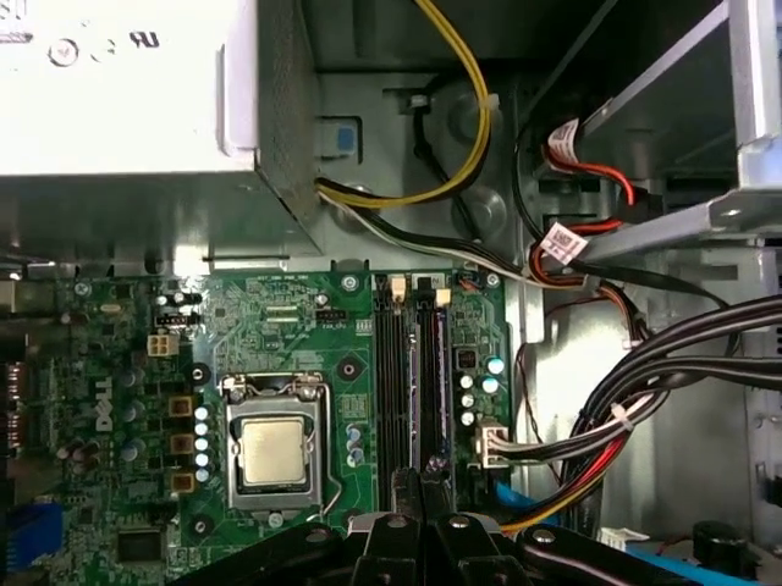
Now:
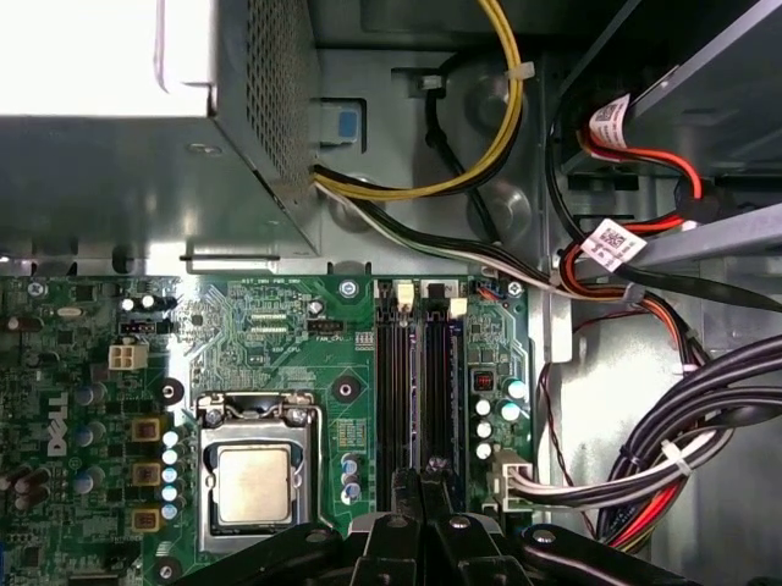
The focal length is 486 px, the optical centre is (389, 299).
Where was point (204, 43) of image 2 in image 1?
[250, 120]
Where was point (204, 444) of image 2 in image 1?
[230, 418]
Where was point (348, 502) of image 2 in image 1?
[354, 465]
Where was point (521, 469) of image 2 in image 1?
[498, 432]
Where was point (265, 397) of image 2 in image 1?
[280, 377]
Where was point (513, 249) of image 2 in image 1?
[492, 245]
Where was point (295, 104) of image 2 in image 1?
[303, 132]
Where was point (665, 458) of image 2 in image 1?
[613, 417]
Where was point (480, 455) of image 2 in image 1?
[465, 422]
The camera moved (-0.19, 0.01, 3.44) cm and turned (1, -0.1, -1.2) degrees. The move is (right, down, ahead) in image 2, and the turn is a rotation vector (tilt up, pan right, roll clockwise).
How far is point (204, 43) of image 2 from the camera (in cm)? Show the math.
In image 1: (250, 120)
Lens distortion: small
Without the rotation = (250, 120) rotated by (-1, 0.1, 1.2) degrees = (255, 127)
Disparity in y = 127 - 43 = 84 px
Pixels from centre = 127 - 299 = -172 px
Depth = (focal length * move down - pixels from centre * move ahead) / disparity = (486 * 0.01 - (-172) * 3.44) / 84 = (4.86 - (-591.68)) / 84 = 596.54 / 84 = 7.1 cm
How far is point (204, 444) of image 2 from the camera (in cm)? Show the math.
In image 1: (230, 418)
Lens distortion: small
Without the rotation = (230, 418) rotated by (-1, 0.1, 1.2) degrees = (228, 424)
Disparity in x = 228 - 204 = 24 px
Pixels from centre = 228 - 389 = -161 px
Depth = (focal length * move right - pixels from centre * move ahead) / disparity = (486 * (-0.19) - (-161) * 3.44) / 24 = (-92.34 - (-553.84)) / 24 = 461.5 / 24 = 19.2 cm
